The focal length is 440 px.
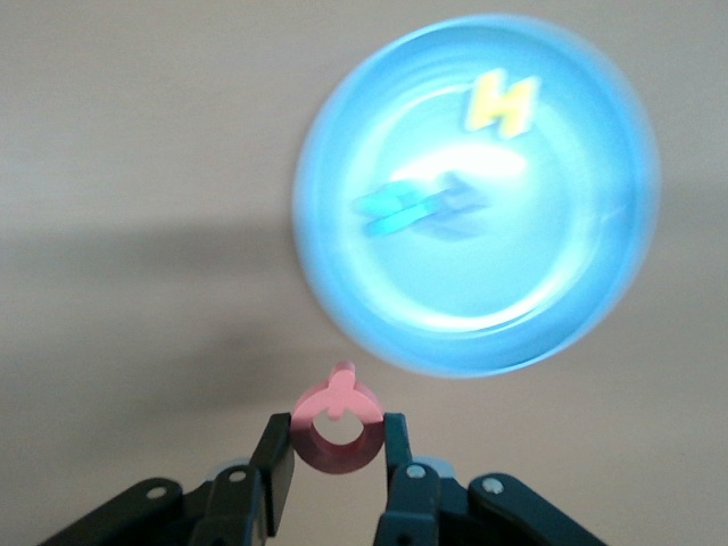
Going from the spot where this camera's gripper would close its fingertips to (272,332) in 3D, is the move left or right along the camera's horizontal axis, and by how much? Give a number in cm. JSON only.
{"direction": "left", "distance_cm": 4.7}

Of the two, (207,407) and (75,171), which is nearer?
(75,171)

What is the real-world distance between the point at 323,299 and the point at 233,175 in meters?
0.090

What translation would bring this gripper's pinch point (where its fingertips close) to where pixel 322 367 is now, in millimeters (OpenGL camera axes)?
(-17, 1, -115)

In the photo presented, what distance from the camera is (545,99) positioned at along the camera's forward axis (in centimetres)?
25.4

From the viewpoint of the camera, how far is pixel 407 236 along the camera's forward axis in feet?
0.865

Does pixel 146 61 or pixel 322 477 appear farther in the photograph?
pixel 322 477

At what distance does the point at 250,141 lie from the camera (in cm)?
25.3

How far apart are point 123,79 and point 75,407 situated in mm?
199

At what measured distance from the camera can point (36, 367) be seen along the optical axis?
0.266 metres

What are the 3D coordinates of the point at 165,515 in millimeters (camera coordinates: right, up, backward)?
(-48, -57, -103)

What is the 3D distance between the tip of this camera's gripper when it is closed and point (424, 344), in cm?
11.2

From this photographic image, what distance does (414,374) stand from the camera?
11.20 inches

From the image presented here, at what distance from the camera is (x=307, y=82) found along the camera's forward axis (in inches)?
9.83

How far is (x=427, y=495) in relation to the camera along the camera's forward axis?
0.106 metres

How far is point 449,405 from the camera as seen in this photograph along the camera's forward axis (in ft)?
0.953

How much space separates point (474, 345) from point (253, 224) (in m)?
0.152

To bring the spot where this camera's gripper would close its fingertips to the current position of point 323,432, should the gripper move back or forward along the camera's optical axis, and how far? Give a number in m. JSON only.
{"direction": "forward", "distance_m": 0.122}

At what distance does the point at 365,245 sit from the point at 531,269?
105 millimetres

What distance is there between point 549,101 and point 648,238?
11.1 cm

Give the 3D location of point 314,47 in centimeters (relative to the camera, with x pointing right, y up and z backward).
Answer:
(-2.9, 12.8, -24.7)

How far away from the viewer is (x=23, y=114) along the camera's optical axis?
0.241 meters

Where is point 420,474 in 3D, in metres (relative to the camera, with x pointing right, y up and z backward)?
(0.014, -0.053, -0.115)

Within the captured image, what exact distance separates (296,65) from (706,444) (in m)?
0.375
